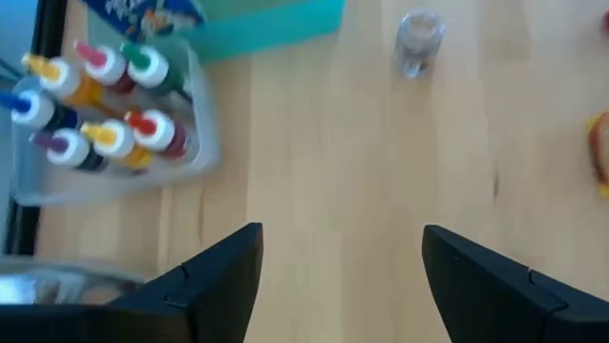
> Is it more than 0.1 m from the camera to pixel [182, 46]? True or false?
True
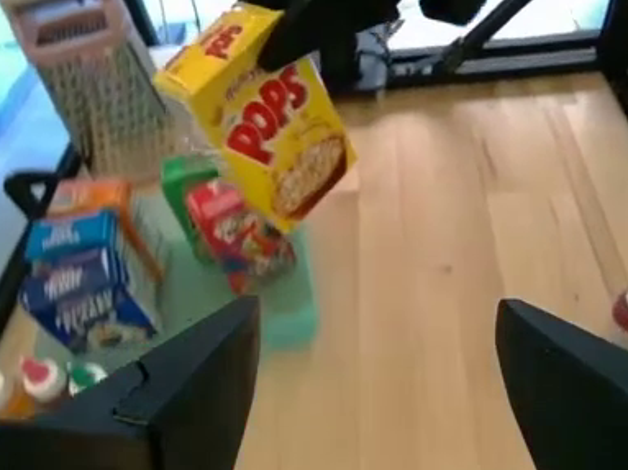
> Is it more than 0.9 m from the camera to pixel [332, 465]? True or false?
False
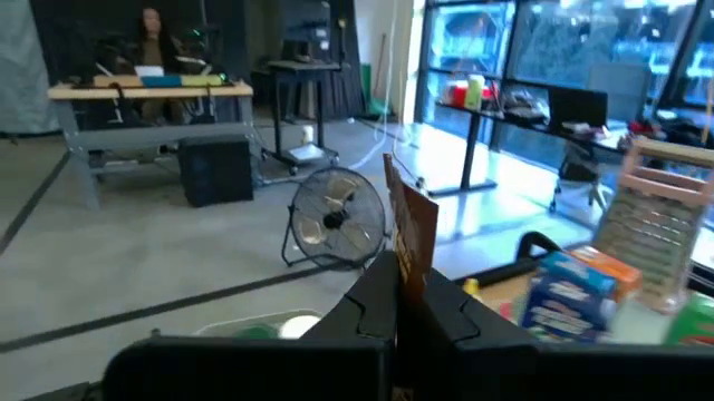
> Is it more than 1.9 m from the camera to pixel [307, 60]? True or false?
True
